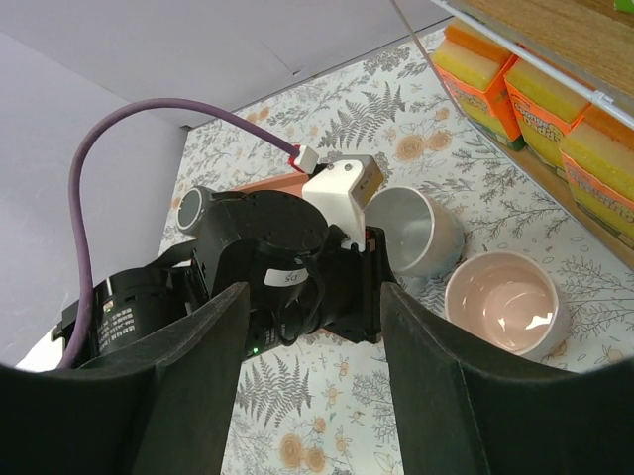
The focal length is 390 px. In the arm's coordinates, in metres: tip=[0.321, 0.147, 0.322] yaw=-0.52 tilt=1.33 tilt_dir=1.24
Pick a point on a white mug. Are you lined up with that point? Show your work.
White mug: pixel (441, 242)
Where the gripper would land, going straight down: (518, 358)
Error right in the image ≈ -0.030 m
Error up in the image ≈ 0.101 m
Image right, in the arm's axes = (cos(yaw), sin(yaw)) = (cos(-0.52), sin(-0.52)) = (0.868, -0.497)
Image up, in the arm's axes = (-sin(yaw), cos(yaw)) = (0.497, 0.868)
Move = error right × image right + error up × image up = -0.030 × (0.868, -0.497) + 0.101 × (0.497, 0.868) = (0.024, 0.103) m
Target = tip + move = (0.321, 0.147) + (0.024, 0.103) = (0.345, 0.250) m
Length of the move = √(0.024² + 0.103²) = 0.106 m
Lined up (within 0.02 m)? 0.106 ≥ 0.02, so no
